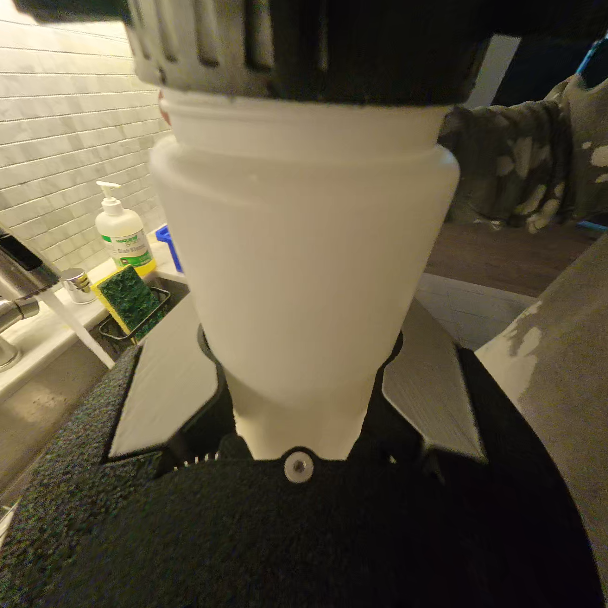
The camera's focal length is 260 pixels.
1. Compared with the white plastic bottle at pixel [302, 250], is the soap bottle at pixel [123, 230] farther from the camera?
Yes
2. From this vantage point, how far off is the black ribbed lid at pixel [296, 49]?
About 31 mm
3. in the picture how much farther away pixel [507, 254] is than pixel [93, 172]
About 2100 mm
